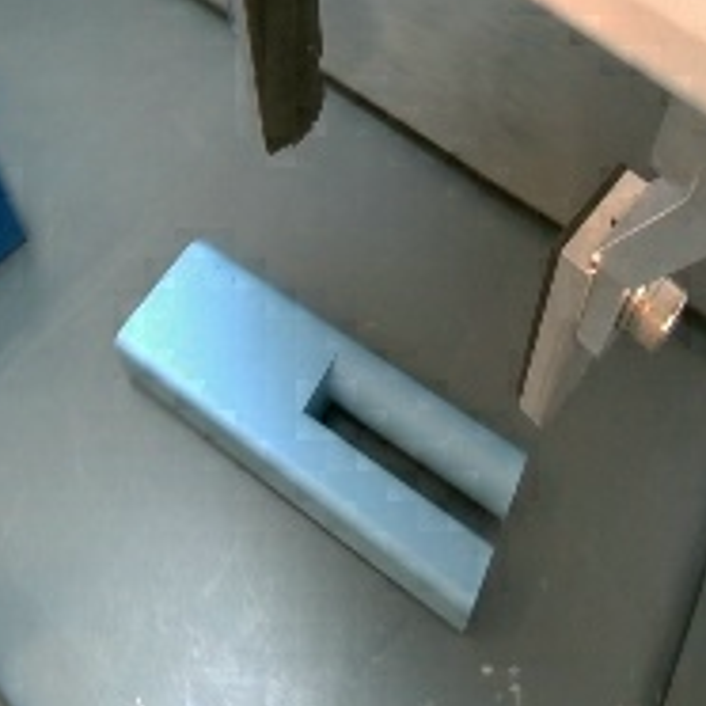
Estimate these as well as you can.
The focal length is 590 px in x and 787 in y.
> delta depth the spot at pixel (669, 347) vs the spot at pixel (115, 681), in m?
0.062 meters.
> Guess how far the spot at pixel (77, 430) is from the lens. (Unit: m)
0.231 meters.
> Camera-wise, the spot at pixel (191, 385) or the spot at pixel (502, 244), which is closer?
The spot at pixel (191, 385).
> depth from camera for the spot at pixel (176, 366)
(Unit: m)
0.221 meters.
